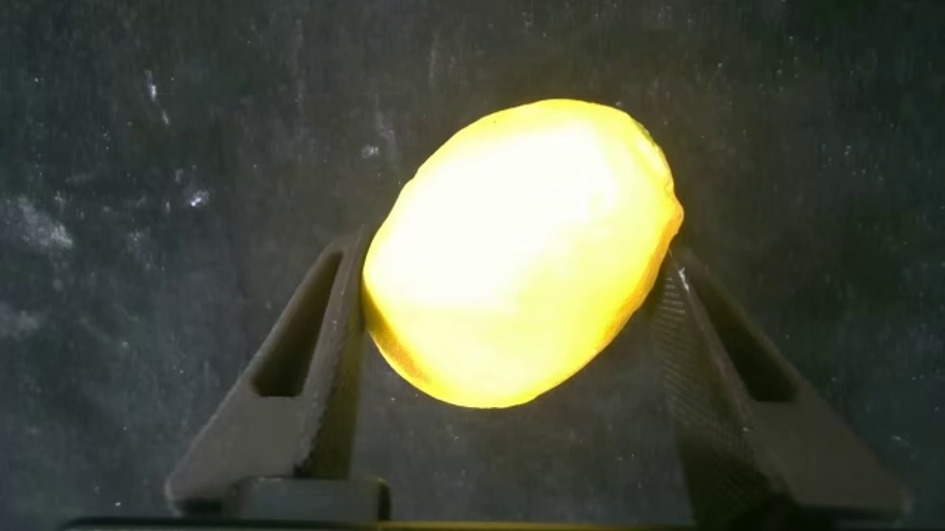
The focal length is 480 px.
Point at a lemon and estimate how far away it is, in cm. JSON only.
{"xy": [520, 248], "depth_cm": 9.3}
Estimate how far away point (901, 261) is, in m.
0.127
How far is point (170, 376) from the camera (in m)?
0.180
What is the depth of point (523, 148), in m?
0.097
